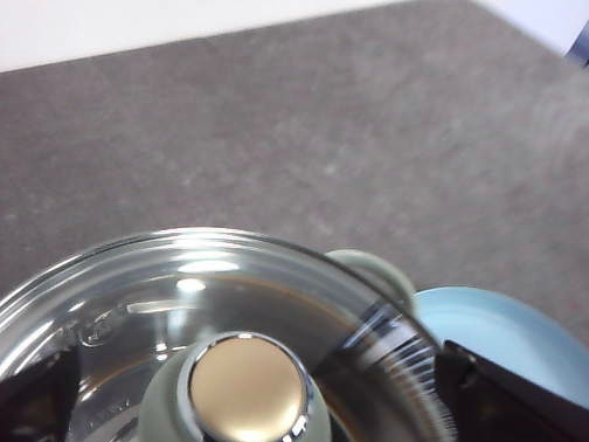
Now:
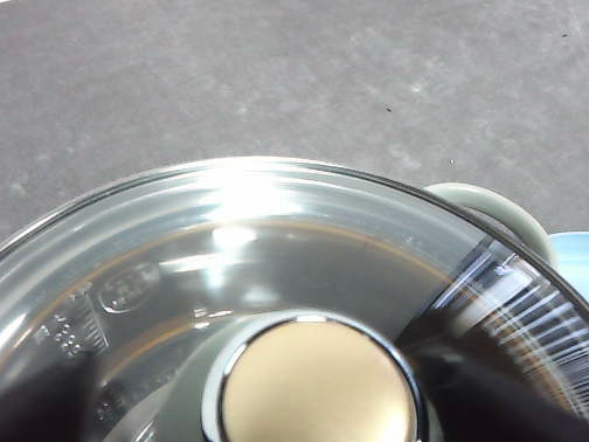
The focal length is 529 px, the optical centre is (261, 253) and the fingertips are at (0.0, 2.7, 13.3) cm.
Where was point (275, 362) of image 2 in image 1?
[224, 360]
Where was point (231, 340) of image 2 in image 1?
[197, 347]
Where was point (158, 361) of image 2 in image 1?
[122, 388]
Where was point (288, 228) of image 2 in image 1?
[228, 281]
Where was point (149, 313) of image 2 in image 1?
[116, 347]
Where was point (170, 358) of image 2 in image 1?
[132, 386]
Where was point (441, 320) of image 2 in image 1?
[348, 358]
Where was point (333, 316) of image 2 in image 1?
[261, 335]
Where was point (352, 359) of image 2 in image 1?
[269, 361]
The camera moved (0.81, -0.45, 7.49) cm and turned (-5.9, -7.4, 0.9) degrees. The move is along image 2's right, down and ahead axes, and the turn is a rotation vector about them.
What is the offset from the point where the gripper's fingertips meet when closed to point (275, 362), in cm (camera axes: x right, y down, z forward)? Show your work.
Match in image 1: (224, 360)
Lens distortion: small
With the camera's turn undone = (224, 360) rotated by (5.9, 7.4, -0.9) degrees = (294, 304)
Disparity in y = 304 − 362 = -58 px
Pixels from centre = 304 − 253 = 51 px
Depth = (focal length × move down − pixels from centre × move ahead) ÷ disparity = (529 × (-0.45) − 51 × 7.49) ÷ (-58) = (-238.05 − 381.99) ÷ (-58) = -620.04 ÷ (-58) = 10.7 cm
Right of the camera = (x − centre x) × depth ÷ focal length = (275 − 261) × 10.7 ÷ 529 = 0.3 cm
Down from the camera = (y − centre y) × depth ÷ focal length = (362 − 253) × 10.7 ÷ 529 = 2.2 cm
From the fingertips = (right, down, depth) − fingertips = (0.3, 2.2, 10.7) − (0.0, 2.7, 13.3) = (0.3, -0.5, -2.6) cm
Between the fingers? maybe
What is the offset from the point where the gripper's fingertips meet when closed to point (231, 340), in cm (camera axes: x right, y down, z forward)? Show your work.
Match in image 1: (197, 347)
Lens distortion: small
With the camera's turn undone = (197, 347) rotated by (5.9, 7.4, -0.9) degrees = (267, 292)
Disparity in y = 292 − 340 = -48 px
Pixels from centre = 292 − 253 = 39 px
Depth = (focal length × move down − pixels from centre × move ahead) ÷ disparity = (529 × (-0.45) − 39 × 7.49) ÷ (-48) = (-238.05 − 292.11) ÷ (-48) = -530.16 ÷ (-48) = 11.0 cm
Right of the camera = (x − centre x) × depth ÷ focal length = (231 − 261) × 11.0 ÷ 529 = -0.6 cm
Down from the camera = (y − centre y) × depth ÷ focal length = (340 − 253) × 11.0 ÷ 529 = 1.8 cm
From the fingertips = (right, down, depth) − fingertips = (-0.6, 1.8, 11.0) − (0.0, 2.7, 13.3) = (-0.6, -0.9, -2.3) cm
Between the fingers? maybe
